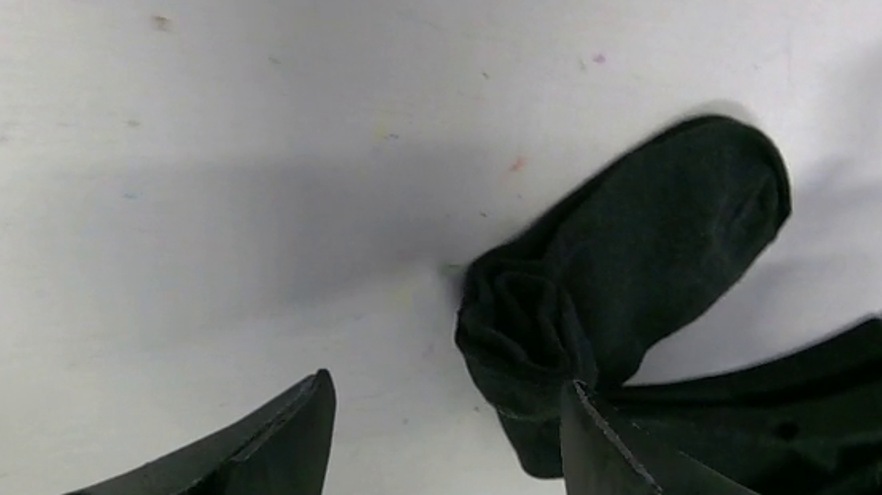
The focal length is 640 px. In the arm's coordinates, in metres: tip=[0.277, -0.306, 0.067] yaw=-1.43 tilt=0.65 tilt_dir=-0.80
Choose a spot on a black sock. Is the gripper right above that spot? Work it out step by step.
Black sock: pixel (639, 265)
Going straight down, the gripper lands at: (352, 294)
Offset right in the image ~ 0.107 m
Offset up in the image ~ -0.010 m (as if seen from straight overhead; perspective puts the point's pixel above the landing spot)
Image right, in the arm's axes = (cos(yaw), sin(yaw)) = (cos(-1.43), sin(-1.43)) = (0.140, -0.990)
Image up, in the arm's axes = (-sin(yaw), cos(yaw)) = (0.990, 0.140)
Move = offset right * image right + offset up * image up = 0.107 * (0.140, -0.990) + (-0.010) * (0.990, 0.140) = (0.005, -0.107) m
Goal = tip + move = (0.277, -0.306) + (0.005, -0.107) = (0.282, -0.413) m
Length of the move = sqrt(0.005**2 + (-0.107)**2) = 0.107 m
Lined up (within 0.02 m)? 0.107 >= 0.02, so no
